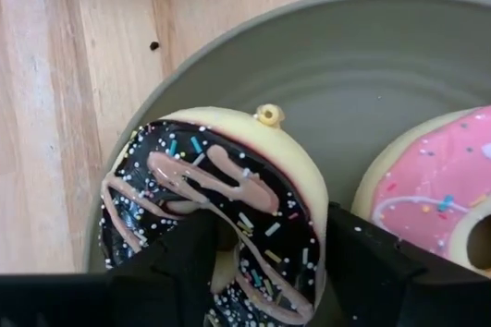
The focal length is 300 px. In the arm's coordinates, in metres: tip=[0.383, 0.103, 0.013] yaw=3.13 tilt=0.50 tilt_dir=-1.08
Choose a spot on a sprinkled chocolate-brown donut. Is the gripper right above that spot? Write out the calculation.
Sprinkled chocolate-brown donut: pixel (218, 194)
Going straight down, the gripper lands at: (267, 213)
Offset right in the picture ~ -0.008 m
Offset up in the picture ~ 0.008 m
Picture right, in the arm's axes = (cos(yaw), sin(yaw)) = (cos(3.13), sin(3.13)) = (-1.000, 0.012)
Picture up, in the arm's axes = (-sin(yaw), cos(yaw)) = (-0.012, -1.000)
Move = offset right * picture right + offset up * picture up = -0.008 * (-1.000, 0.012) + 0.008 * (-0.012, -1.000) = (0.008, -0.008) m
Goal = tip + move = (0.383, 0.103) + (0.008, -0.008) = (0.391, 0.095) m
Length of the move = sqrt(0.008**2 + (-0.008)**2) = 0.011 m
Lined up (within 0.02 m)? 0.011 < 0.02, so yes
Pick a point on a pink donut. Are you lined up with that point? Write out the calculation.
Pink donut: pixel (460, 194)
Going straight down, the gripper lands at: (267, 213)
Offset right in the picture ~ 0.056 m
Offset up in the picture ~ 0.008 m
Picture right, in the arm's axes = (cos(yaw), sin(yaw)) = (cos(3.13), sin(3.13)) = (-1.000, 0.012)
Picture up, in the arm's axes = (-sin(yaw), cos(yaw)) = (-0.012, -1.000)
Move = offset right * picture right + offset up * picture up = 0.056 * (-1.000, 0.012) + 0.008 * (-0.012, -1.000) = (-0.056, -0.007) m
Goal = tip + move = (0.383, 0.103) + (-0.056, -0.007) = (0.327, 0.096) m
Length of the move = sqrt((-0.056)**2 + (-0.007)**2) = 0.056 m
Lined up (within 0.02 m)? 0.056 >= 0.02, so no
